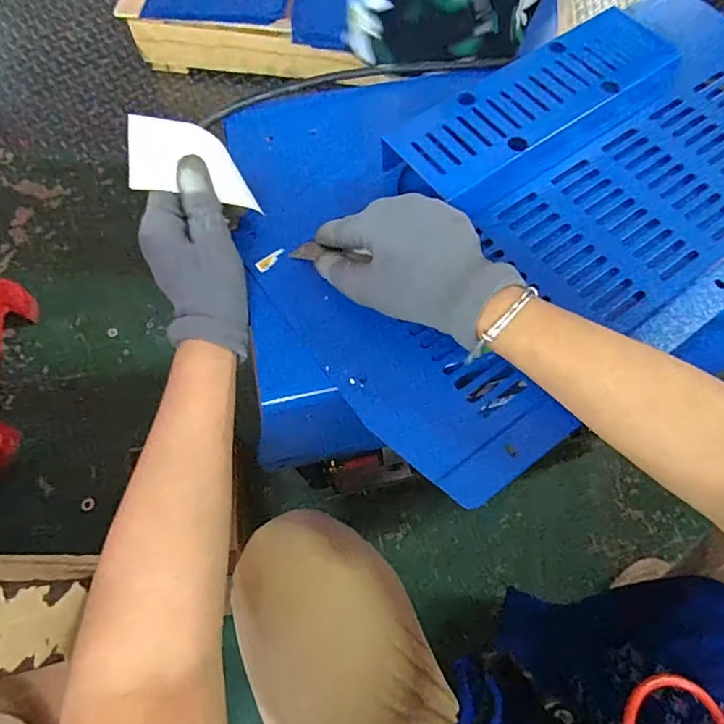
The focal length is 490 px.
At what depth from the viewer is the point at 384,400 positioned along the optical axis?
34.3 cm

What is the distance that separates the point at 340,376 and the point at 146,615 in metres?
0.18

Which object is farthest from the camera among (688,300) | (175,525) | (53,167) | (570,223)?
(53,167)

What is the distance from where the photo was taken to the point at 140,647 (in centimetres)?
24.7

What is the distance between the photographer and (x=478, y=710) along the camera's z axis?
453 mm

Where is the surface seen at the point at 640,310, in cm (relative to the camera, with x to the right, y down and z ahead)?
(20.6, -3.8, 35.3)

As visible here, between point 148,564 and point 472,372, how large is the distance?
22.8 centimetres

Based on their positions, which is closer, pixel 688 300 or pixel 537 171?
pixel 688 300

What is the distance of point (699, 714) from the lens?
1.315 feet

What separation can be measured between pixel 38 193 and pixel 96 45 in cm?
46.7

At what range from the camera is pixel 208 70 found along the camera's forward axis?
1.23 m

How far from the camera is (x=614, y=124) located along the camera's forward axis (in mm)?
408

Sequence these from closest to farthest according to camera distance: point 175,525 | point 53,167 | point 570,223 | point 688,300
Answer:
1. point 175,525
2. point 688,300
3. point 570,223
4. point 53,167

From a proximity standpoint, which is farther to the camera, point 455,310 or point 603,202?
point 603,202

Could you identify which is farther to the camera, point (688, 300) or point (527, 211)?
point (527, 211)

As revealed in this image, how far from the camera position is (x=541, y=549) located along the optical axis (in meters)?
0.77

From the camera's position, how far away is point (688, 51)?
0.45m

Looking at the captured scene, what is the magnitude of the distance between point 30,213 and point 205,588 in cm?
108.3

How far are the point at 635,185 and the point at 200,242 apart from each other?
349 millimetres

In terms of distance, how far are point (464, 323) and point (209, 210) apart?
192 millimetres

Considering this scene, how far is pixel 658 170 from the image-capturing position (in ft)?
1.32

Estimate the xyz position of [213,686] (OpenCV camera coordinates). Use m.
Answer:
(-0.077, 0.169, 0.259)

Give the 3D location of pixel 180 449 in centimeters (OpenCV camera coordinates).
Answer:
(-10.8, 5.2, 29.7)
